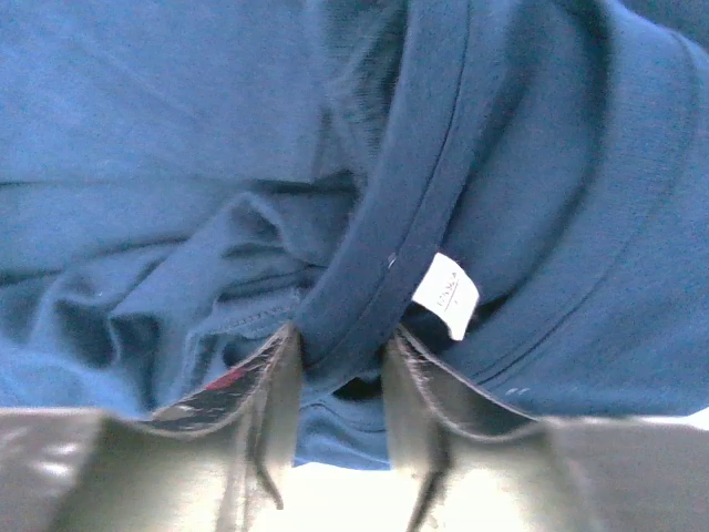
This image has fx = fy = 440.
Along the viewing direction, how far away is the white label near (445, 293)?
11.5cm.
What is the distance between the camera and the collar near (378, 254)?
10.8cm.
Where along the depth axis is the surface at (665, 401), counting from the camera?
13.3cm.
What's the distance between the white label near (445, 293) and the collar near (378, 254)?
2.2cm.
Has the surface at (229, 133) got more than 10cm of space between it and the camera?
Yes.
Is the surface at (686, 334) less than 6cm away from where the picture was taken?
No.
